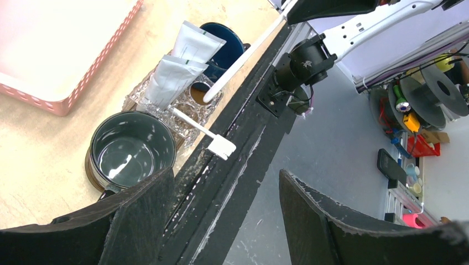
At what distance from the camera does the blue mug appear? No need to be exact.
44 centimetres or so.
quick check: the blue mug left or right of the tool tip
That's left.
